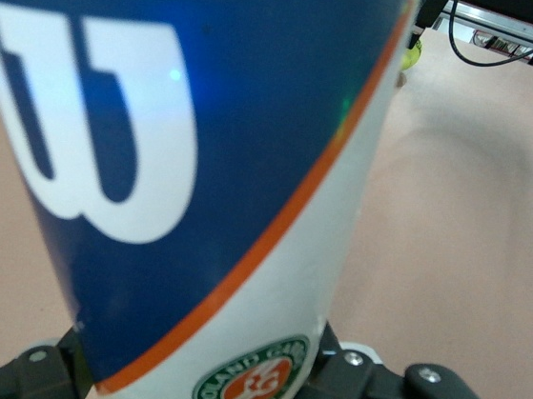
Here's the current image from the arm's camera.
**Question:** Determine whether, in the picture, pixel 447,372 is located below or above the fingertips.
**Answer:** In the picture, pixel 447,372 is below the fingertips.

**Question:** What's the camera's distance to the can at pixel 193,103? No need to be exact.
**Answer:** The can at pixel 193,103 sits about 0.06 m away.

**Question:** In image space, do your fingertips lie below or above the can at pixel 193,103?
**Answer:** In the shot, the fingertips are below the can at pixel 193,103.

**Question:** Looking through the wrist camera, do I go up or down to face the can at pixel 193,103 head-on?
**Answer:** Head up to aim at the can at pixel 193,103.

